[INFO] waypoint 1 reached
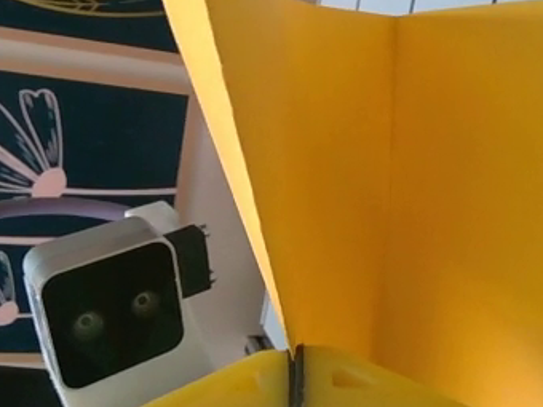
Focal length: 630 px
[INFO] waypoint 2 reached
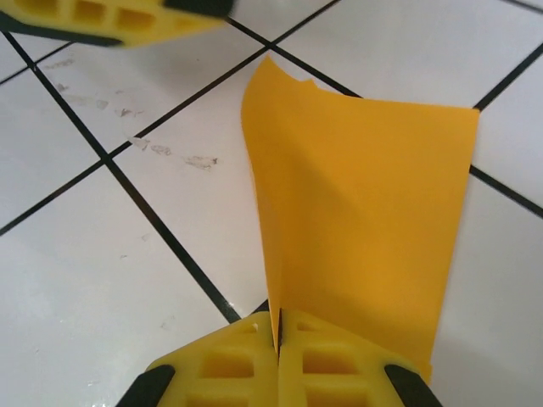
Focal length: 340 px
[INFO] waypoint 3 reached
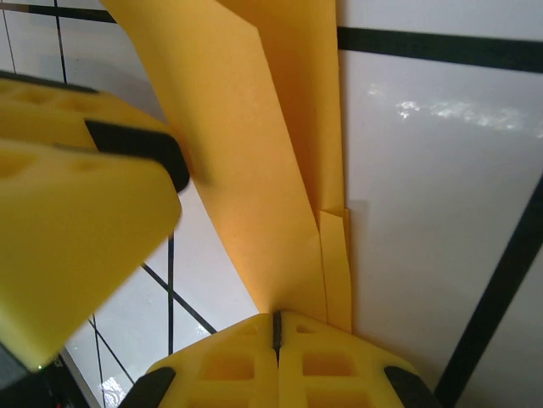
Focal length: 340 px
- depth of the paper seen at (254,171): 7.7 centimetres
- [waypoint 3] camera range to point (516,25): 4.6 centimetres
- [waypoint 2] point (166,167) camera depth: 14.4 centimetres
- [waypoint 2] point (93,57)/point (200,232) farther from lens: point (93,57)
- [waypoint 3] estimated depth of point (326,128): 6.8 centimetres
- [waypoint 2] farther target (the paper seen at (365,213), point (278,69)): point (278,69)
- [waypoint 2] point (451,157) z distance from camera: 12.5 centimetres
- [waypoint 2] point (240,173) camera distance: 13.8 centimetres
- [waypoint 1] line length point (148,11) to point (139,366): 51.2 centimetres
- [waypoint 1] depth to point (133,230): 20.1 centimetres
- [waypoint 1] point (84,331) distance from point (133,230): 3.3 centimetres
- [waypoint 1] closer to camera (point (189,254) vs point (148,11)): point (189,254)
